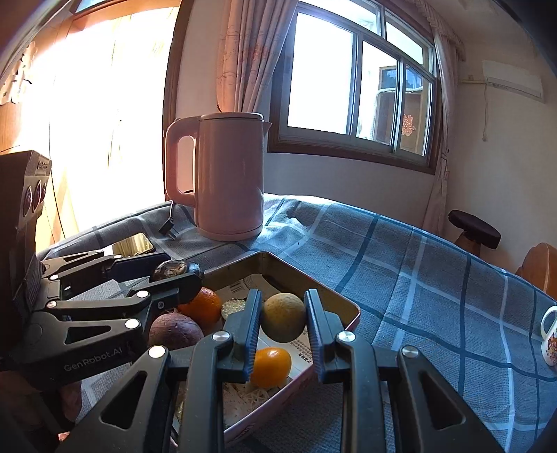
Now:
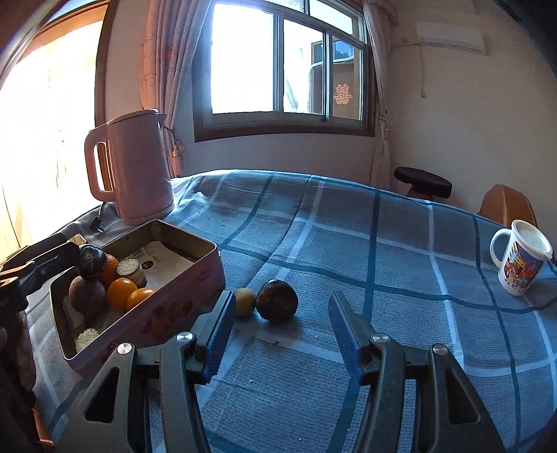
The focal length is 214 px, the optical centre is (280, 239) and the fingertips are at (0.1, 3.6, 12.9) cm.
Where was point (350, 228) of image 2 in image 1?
[446, 291]
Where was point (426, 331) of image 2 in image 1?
[495, 394]
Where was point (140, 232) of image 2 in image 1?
[245, 263]
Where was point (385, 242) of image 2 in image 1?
[471, 308]
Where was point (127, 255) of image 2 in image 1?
[223, 287]
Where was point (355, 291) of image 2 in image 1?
[453, 357]
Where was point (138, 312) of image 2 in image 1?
[286, 391]
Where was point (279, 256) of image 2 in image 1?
[393, 315]
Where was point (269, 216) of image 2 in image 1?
[375, 265]
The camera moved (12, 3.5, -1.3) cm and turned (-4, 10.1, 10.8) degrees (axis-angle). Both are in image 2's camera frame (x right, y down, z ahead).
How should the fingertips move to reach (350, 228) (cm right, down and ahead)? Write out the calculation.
Same point in image 1: (446, 291)
Lens distortion: too large to triangulate
Estimated depth ≈ 33.1 cm
Right of the camera ≈ 11.2 cm
Down from the camera ≈ -1.8 cm
Offset = (right, down, depth) - fingertips = (11.2, -1.8, 33.1) - (0.1, 3.6, 12.9) = (11.1, -5.4, 20.2) cm
Would the fingertips close on that exact spot? no
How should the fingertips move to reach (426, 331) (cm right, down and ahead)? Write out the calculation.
Same point in image 1: (495, 394)
Lens distortion: too large to triangulate
Estimated depth ≈ 16.9 cm
Right of the camera ≈ 15.2 cm
Down from the camera ≈ 9.5 cm
Offset = (right, down, depth) - fingertips = (15.2, 9.5, 16.9) - (0.1, 3.6, 12.9) = (15.1, 5.9, 4.0) cm
Would the fingertips close on that exact spot? no
